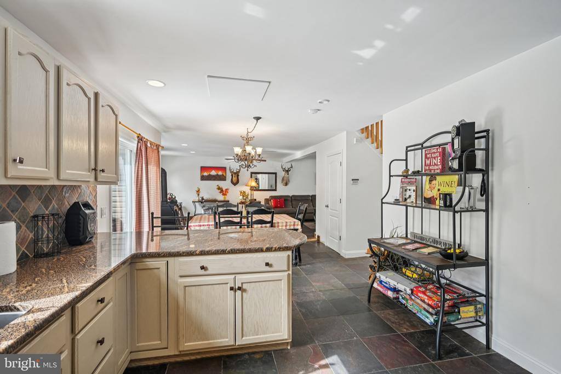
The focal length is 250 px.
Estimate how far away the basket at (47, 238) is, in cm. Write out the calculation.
Endpoints: (47, 213), (47, 257)
Actual size ~ 29.9 cm
Size in pixels = 257 - 213 = 44 px
Depth = focal length * actual size / size in pixels = 250 * 29.9 / 44 = 169.9 cm
